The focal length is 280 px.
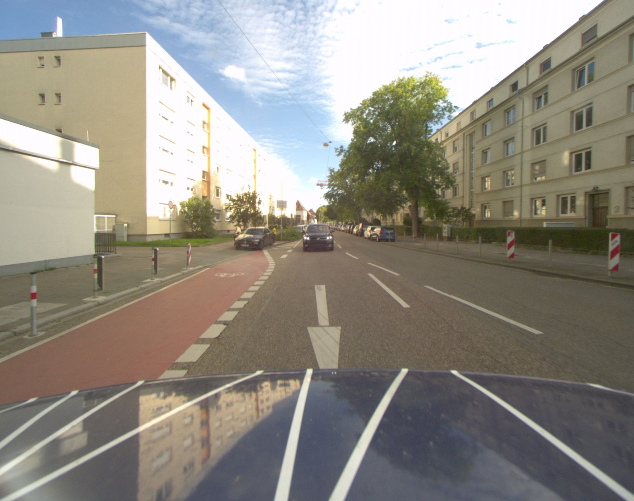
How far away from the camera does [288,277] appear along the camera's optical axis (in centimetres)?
932

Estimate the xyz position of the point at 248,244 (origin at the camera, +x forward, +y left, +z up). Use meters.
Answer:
(17.71, 4.39, 0.41)

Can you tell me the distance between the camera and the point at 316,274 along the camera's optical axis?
9759mm

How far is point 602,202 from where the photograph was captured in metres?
19.6

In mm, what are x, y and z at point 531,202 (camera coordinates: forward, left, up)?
(24602, -18606, 4209)

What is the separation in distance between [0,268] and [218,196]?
27.7 m

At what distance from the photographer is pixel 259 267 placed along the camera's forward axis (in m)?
11.4

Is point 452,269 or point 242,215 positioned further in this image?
point 242,215

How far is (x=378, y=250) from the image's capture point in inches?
694

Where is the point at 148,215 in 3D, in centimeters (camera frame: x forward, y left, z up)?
(2081, 1276, 266)

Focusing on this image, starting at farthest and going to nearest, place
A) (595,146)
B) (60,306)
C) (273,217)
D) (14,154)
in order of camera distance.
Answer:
(273,217) → (595,146) → (14,154) → (60,306)

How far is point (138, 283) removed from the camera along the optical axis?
324 inches

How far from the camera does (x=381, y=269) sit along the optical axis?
10.7 meters

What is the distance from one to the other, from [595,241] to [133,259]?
21.1m

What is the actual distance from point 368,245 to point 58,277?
17771 mm

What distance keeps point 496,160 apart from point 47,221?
34928mm

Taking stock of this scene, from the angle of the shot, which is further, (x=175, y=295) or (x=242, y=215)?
(x=242, y=215)

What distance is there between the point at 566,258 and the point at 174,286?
1593 cm

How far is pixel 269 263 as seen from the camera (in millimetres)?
12590

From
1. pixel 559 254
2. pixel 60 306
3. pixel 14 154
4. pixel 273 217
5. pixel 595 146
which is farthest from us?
pixel 273 217

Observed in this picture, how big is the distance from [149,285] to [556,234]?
59.0ft

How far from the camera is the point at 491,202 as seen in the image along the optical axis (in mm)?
30162

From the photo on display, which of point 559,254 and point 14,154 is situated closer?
point 14,154
